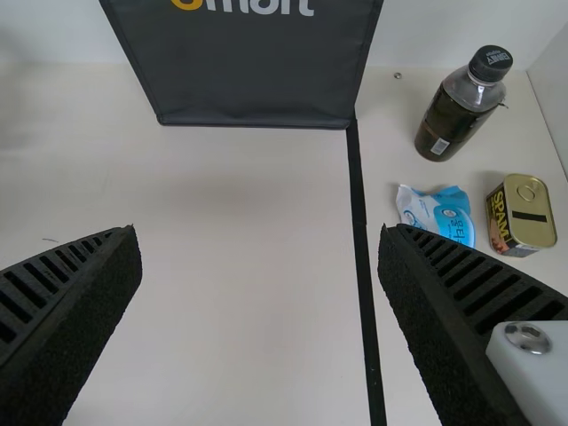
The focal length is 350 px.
At a 4 inches opening, is the dark bottle too wide for the gripper fingers? No.
In camera terms, the target is the Spam tin at column 521, row 216: what left/right, up/down and forward/back move should the blue-white pack at column 440, row 214 make to get there? [inches] Right by 4.3 inches, down by 0.1 inches, forward by 0.7 inches.
In which direction, left or right, would the dark bottle need to slide to be horizontally centred in this wrist-camera image? Left.
On screen, must the Spam tin at column 521, row 216 move down or up to reach the dark bottle? Up.
